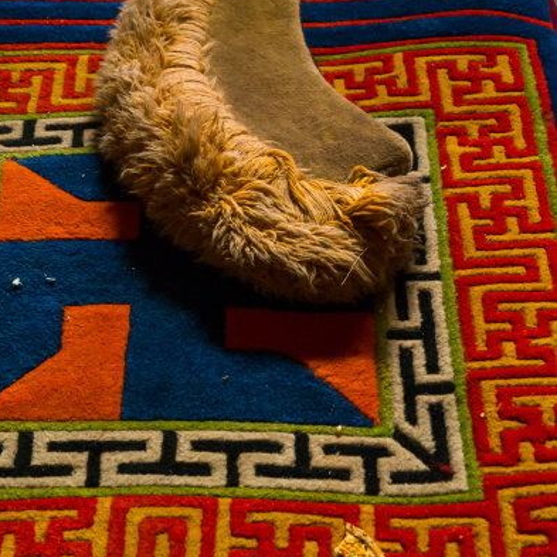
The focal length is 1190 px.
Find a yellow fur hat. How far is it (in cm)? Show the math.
Location: (230, 158)
Endpoints: (116, 24), (360, 296)
Span in pixels = √((360 − 116)² + (296 − 24)²) = 365 px
True span ≈ 31.0 cm
Distance = focal length × true span ÷ span in pixels = 1190 × 31.0 ÷ 365 = 101.1 cm
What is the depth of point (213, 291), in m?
1.025
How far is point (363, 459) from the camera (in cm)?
94.6
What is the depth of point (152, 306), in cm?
101.9
